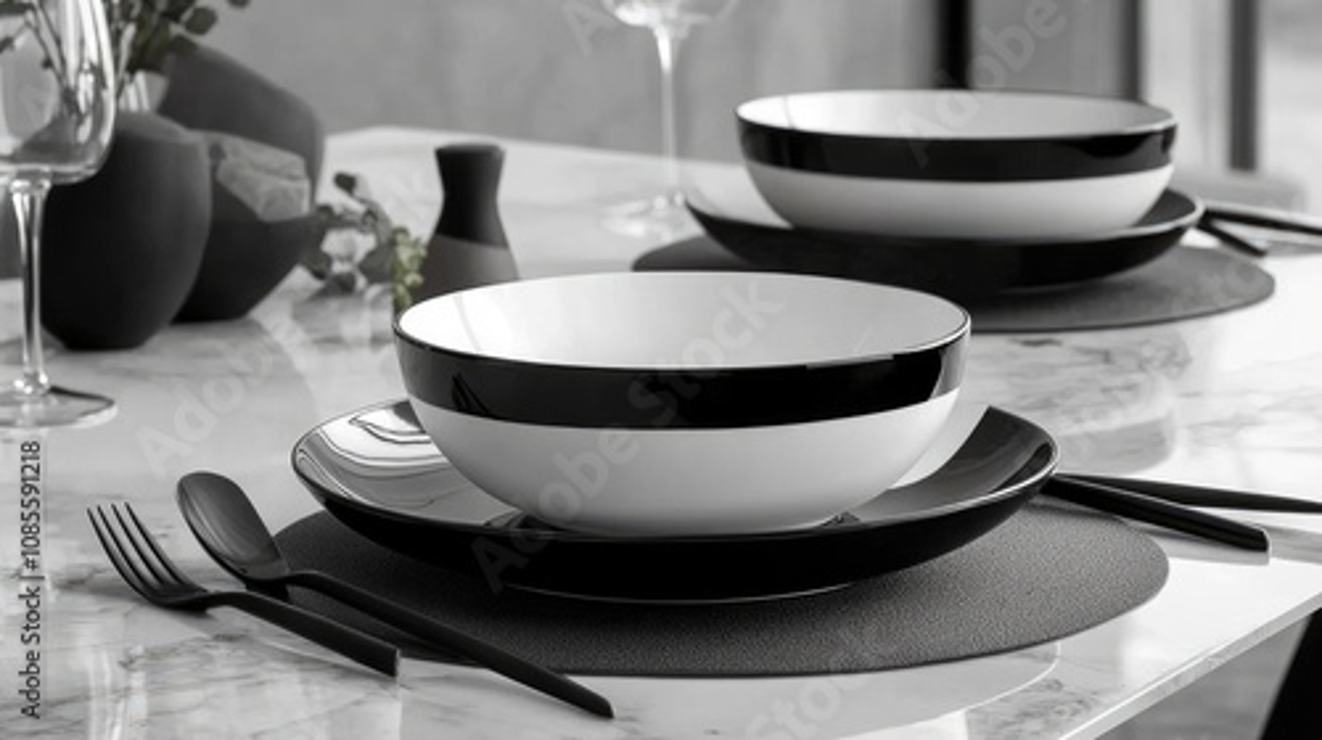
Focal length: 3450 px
Query: Let me know the depth of the gray textured placemat located at (786, 632). (Unit: millimeters) No need to be exact.
Result: Along the camera's viewing axis, the gray textured placemat located at (786, 632) is 1140 millimetres out.
Query: Let me know the depth of the white bowl with black rim located at (680, 395). (Unit: millimeters) No need to be exact.
Result: Along the camera's viewing axis, the white bowl with black rim located at (680, 395) is 1135 millimetres out.
Query: Let me know the depth of the black spoon. (Unit: millimeters) No need to be exact.
Result: Along the camera's viewing axis, the black spoon is 1198 millimetres out.
Query: Let me know the depth of the black charger plate located at (664, 566). (Unit: millimeters) No need to be exact.
Result: Along the camera's viewing axis, the black charger plate located at (664, 566) is 1136 millimetres out.
Query: Let me know the depth of the spot at pixel (887, 619). (Unit: millimeters) No need to be exact.
Result: Along the camera's viewing axis, the spot at pixel (887, 619) is 1154 millimetres out.
Query: Let me know the depth of the spot at pixel (38, 157). (Unit: millimeters) No need to be exact.
Result: Along the camera's viewing axis, the spot at pixel (38, 157) is 1503 millimetres out.
